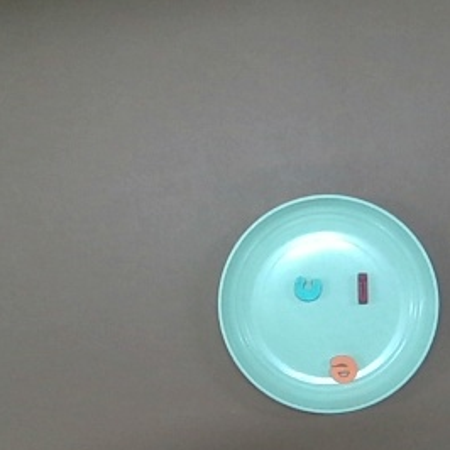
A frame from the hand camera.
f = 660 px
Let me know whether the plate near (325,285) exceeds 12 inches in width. No.
